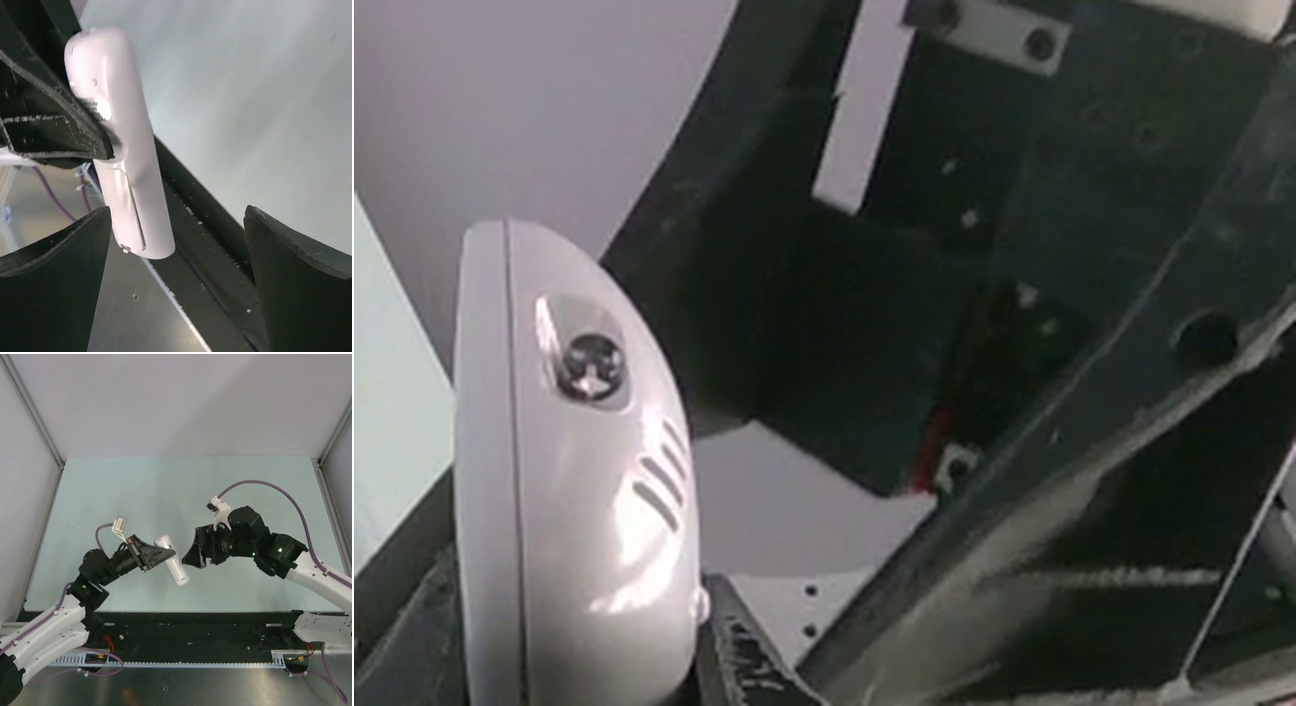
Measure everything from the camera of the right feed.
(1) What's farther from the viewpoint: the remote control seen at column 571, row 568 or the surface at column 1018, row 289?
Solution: The surface at column 1018, row 289.
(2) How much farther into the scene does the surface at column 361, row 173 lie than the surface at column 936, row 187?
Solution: 0.538 m.
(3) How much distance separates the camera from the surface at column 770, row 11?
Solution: 0.253 m.
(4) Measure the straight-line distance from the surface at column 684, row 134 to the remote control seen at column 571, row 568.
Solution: 0.156 m.
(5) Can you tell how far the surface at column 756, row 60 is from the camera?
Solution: 0.250 m.
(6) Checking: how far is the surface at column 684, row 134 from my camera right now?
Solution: 0.248 m.
